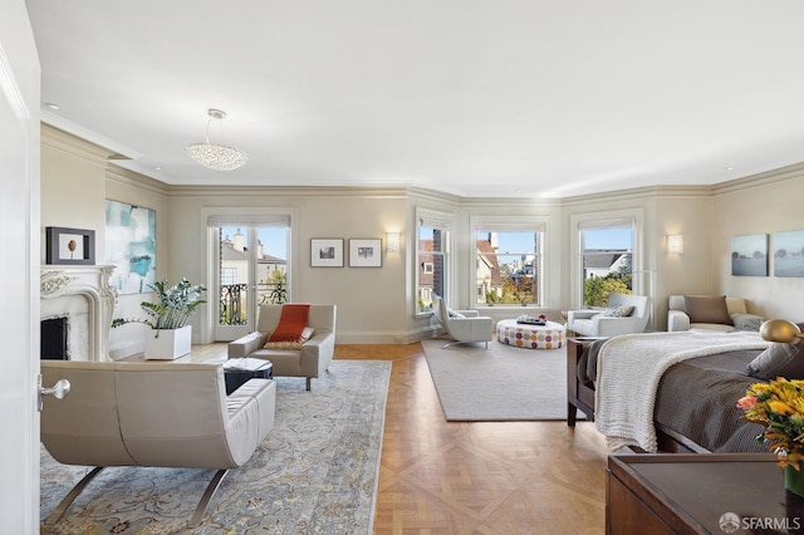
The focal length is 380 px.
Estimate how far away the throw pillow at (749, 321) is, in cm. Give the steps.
Endpoints: (732, 320), (763, 320)
Actual size ≈ 42.5 cm
Size in pixels = 763 - 732 = 31 px
Depth = focal length × actual size / size in pixels = 380 × 42.5 / 31 = 521.0 cm
